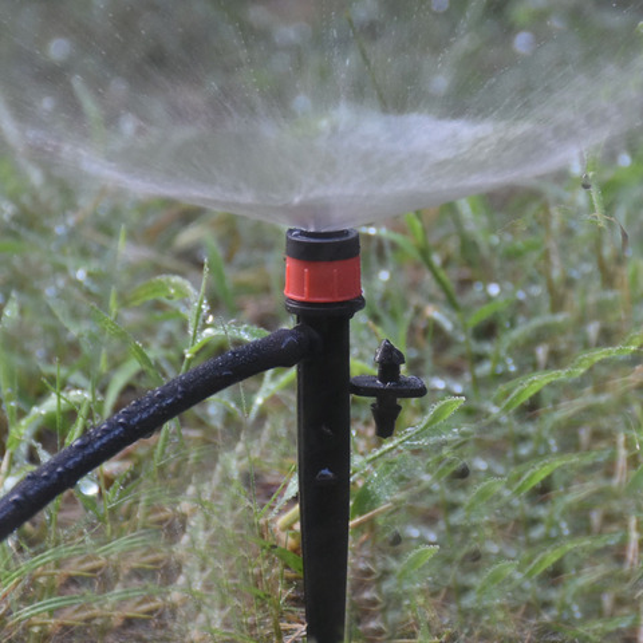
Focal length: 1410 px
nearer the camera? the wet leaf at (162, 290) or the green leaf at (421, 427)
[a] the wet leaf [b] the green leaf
b
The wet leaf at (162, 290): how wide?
6 millimeters
